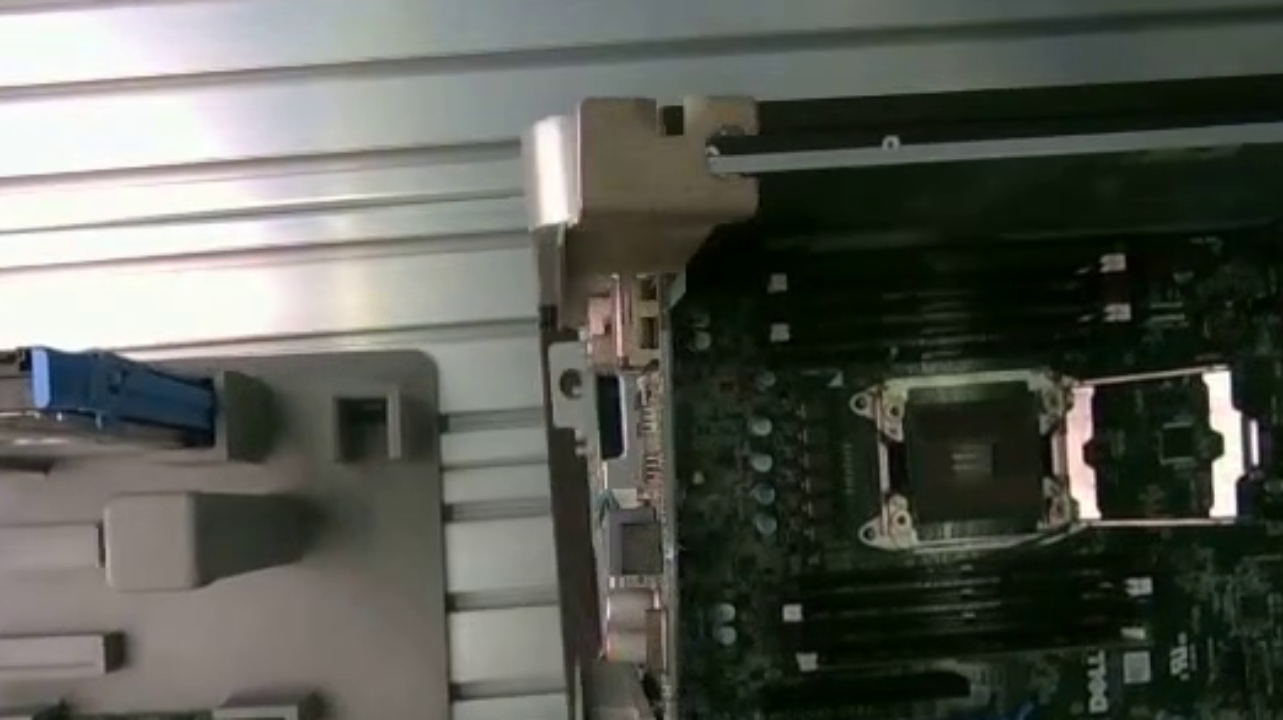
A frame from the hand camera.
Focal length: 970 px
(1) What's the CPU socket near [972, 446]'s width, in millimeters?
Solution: 80 millimeters
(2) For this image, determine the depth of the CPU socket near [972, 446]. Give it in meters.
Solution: 0.41 meters
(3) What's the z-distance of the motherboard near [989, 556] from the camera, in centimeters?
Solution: 41 centimeters
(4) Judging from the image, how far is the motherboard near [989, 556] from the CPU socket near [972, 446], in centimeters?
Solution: 5 centimeters
